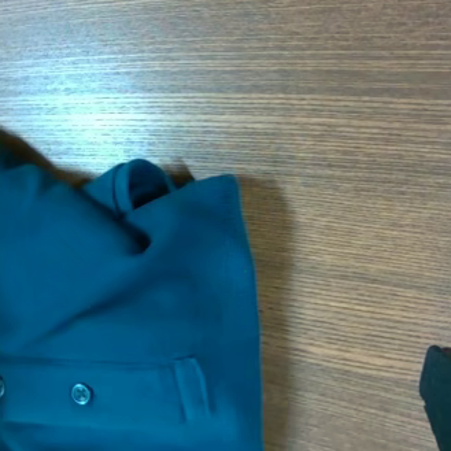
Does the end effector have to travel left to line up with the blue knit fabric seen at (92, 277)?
Yes
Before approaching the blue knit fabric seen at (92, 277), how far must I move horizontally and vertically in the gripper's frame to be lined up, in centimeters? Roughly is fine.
left: 7, then down: 6
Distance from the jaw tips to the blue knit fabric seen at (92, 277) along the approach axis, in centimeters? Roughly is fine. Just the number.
13
